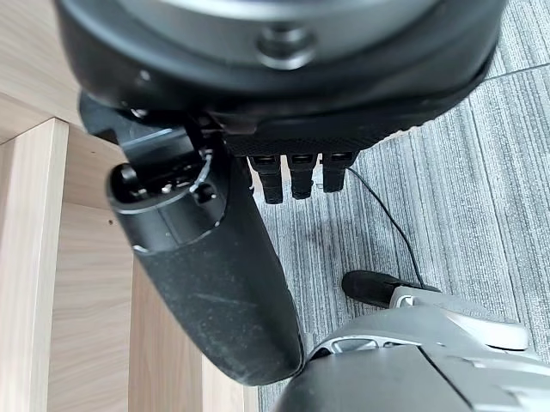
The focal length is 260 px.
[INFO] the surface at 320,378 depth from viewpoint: 4.4 in
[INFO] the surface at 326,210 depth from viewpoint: 23.9 in
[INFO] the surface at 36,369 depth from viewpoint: 10.1 in
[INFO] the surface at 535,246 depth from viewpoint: 18.0 in
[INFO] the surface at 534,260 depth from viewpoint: 17.9 in
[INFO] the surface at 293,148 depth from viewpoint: 3.0 in
